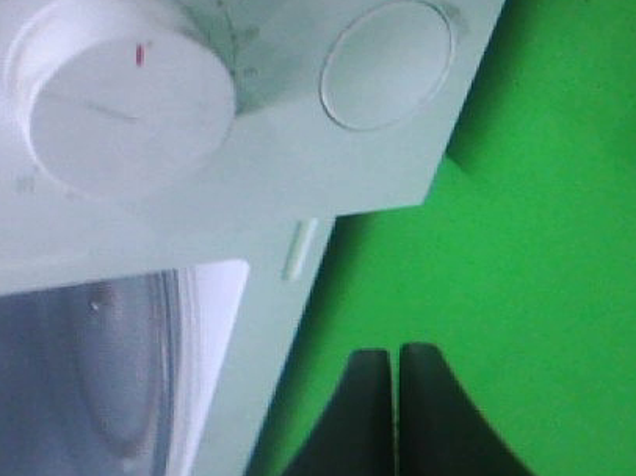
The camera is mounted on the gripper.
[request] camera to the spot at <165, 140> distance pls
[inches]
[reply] The camera is 5.6 inches from the spot at <165, 140>.
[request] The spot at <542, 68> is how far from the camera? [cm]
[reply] Close to 19.5 centimetres.
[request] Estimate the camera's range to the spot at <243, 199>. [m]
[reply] 0.178 metres.
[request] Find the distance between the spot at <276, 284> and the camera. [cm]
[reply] Around 21.8 centimetres.
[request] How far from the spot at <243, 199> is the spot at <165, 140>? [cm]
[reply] Around 3.9 centimetres.
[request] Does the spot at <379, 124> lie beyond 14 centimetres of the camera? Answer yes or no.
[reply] Yes
